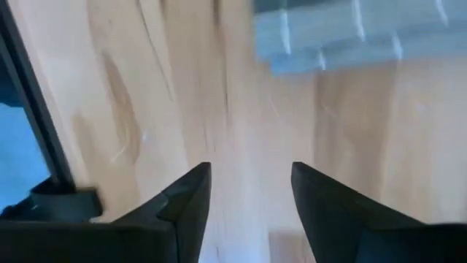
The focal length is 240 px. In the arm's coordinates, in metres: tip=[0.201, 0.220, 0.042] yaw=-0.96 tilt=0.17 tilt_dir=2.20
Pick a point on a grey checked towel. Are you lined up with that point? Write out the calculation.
Grey checked towel: at (318, 33)
Going straight down, the gripper lands at: (262, 134)
Error right in the picture ~ 0.028 m
Error up in the picture ~ 0.061 m
Picture right, in the arm's axes = (cos(yaw), sin(yaw)) = (cos(-0.96), sin(-0.96)) = (0.574, -0.819)
Picture up, in the arm's axes = (-sin(yaw), cos(yaw)) = (0.819, 0.574)
Move = error right * picture right + error up * picture up = 0.028 * (0.574, -0.819) + 0.061 * (0.819, 0.574) = (0.066, 0.012) m
Target = tip + move = (0.201, 0.220) + (0.066, 0.012) = (0.267, 0.232) m
Length of the move = sqrt(0.066**2 + 0.012**2) = 0.067 m
Lined up (within 0.02 m)? 0.067 >= 0.02, so no
